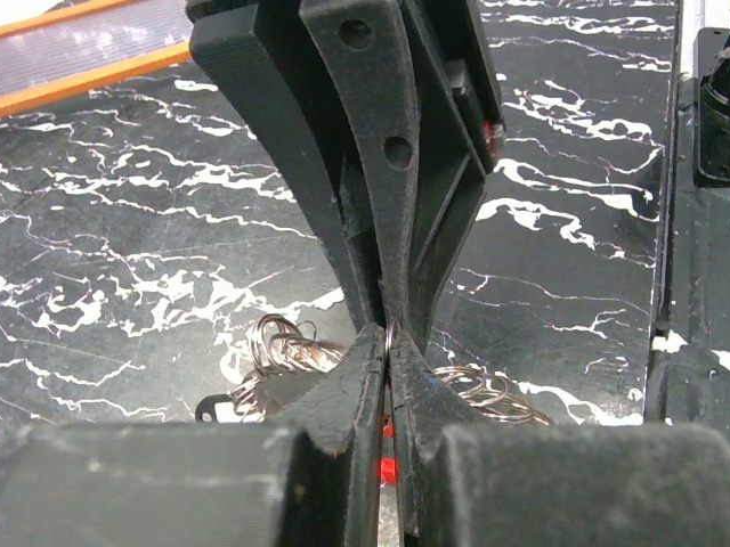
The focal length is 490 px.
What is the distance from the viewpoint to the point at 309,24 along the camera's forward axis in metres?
0.113

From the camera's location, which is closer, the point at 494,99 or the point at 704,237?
the point at 494,99

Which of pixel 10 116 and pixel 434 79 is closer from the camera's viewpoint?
pixel 434 79

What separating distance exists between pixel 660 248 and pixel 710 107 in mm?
144

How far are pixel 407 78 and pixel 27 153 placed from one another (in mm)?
435

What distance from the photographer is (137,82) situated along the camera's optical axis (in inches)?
19.11

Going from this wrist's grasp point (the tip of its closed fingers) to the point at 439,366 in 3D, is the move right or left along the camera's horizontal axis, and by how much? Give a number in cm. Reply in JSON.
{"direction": "right", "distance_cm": 3.2}

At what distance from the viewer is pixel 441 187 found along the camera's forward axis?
16.5 cm

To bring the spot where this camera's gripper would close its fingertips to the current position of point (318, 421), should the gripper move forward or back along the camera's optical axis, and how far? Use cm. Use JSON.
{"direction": "back", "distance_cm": 7.1}

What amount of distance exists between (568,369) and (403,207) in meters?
0.154

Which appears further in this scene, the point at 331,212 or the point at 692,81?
the point at 692,81

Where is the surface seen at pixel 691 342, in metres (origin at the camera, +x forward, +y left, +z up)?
(0.246, -0.172, -0.036)

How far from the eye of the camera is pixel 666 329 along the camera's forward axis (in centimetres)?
25.3

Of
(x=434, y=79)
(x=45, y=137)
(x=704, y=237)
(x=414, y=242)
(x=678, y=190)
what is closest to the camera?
(x=434, y=79)

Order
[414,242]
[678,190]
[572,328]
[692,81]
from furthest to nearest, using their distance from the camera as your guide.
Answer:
[692,81], [678,190], [572,328], [414,242]

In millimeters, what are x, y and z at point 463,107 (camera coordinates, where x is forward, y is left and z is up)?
(153, -31, 52)

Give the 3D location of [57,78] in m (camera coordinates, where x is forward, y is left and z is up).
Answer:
(0.494, 0.297, 0.190)

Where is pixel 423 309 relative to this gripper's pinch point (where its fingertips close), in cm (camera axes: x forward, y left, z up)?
(1.9, -1.3, 0.7)

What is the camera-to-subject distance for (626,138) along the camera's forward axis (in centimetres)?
34.5

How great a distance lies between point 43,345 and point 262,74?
256mm

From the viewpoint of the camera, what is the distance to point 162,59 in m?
0.462

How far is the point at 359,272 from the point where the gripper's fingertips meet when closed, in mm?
24

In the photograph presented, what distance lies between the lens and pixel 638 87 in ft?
1.248

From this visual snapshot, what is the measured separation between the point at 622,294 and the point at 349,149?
0.194m

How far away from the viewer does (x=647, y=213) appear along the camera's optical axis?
11.80 inches

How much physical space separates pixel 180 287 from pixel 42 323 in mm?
86

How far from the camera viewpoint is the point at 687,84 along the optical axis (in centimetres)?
37.3
